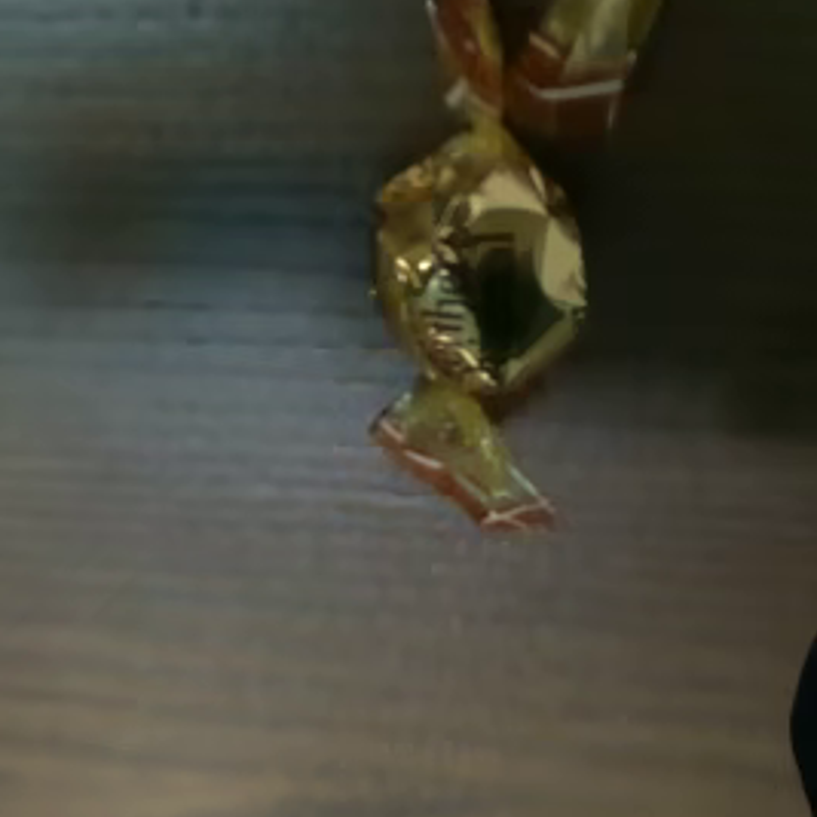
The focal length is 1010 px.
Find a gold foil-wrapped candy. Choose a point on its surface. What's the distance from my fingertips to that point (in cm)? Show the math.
Where the fingertips would meet: at (331, 629), depth ≈ 9.9 cm
Gold foil-wrapped candy: at (478, 261), depth ≈ 10.0 cm
Forward = object depth - fingertip depth = 10.0 - 9.9 = 0.1 cm
Right of the fingertips ≈ 1.5 cm
Down from the fingertips ≈ -3.6 cm
Distance = √(forward² + right² + down²) = √(0.1² + 1.5² + (-3.6)²) = 3.9 cm
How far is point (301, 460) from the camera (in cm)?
12.9
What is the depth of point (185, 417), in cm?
12.7
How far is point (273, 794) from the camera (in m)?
0.162
